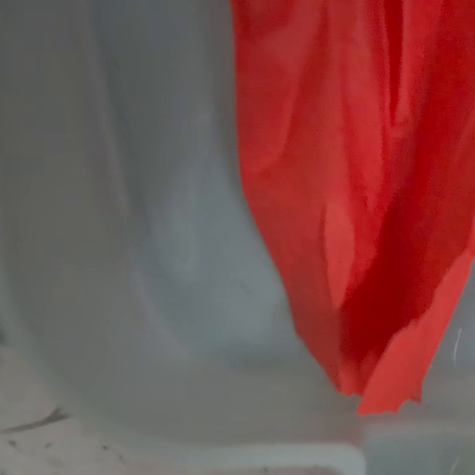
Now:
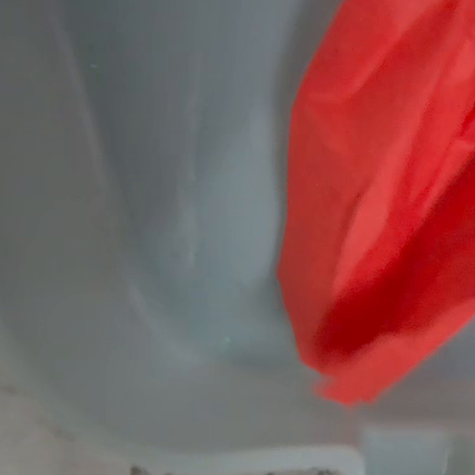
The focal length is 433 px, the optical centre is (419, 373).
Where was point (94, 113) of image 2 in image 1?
out of view
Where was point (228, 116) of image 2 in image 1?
out of view
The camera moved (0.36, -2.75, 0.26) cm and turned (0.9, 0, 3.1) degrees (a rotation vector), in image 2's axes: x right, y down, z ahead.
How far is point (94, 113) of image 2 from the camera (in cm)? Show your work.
Same point in image 1: out of view, so can't triangulate
Depth by eye ~ 7.1 cm
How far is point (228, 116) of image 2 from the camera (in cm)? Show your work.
Same point in image 1: out of view, so can't triangulate
Depth by eye ~ 7.3 cm
